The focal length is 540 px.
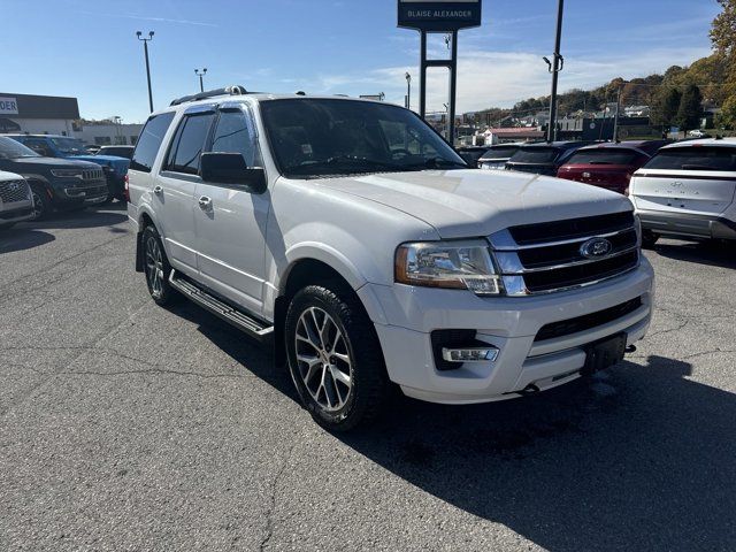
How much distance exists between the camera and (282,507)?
2.60 m

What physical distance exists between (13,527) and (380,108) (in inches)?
144

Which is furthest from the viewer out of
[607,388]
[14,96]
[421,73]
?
[14,96]

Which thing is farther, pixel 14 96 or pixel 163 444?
pixel 14 96

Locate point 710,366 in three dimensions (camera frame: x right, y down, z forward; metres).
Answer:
(2.58, 0.68, 4.09)

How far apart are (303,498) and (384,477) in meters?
0.44

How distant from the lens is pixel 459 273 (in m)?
2.57

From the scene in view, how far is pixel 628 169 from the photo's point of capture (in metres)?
9.41

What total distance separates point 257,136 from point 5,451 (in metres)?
2.45

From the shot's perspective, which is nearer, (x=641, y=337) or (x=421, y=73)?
(x=641, y=337)

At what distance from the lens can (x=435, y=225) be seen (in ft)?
8.44

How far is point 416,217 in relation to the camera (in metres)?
2.64

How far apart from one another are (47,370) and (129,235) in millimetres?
7002

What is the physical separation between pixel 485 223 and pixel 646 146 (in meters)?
10.5

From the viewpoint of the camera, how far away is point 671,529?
2.40 m

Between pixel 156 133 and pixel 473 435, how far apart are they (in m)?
4.63

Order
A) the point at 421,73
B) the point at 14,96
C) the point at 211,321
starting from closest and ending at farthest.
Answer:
the point at 211,321
the point at 421,73
the point at 14,96

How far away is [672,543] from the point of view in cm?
232

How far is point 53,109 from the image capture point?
6419 centimetres

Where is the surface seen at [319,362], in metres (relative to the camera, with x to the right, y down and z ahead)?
(-0.29, 0.52, 3.24)

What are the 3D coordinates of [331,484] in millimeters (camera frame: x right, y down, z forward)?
(-185, 1067, 2777)

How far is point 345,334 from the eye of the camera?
2.87 m
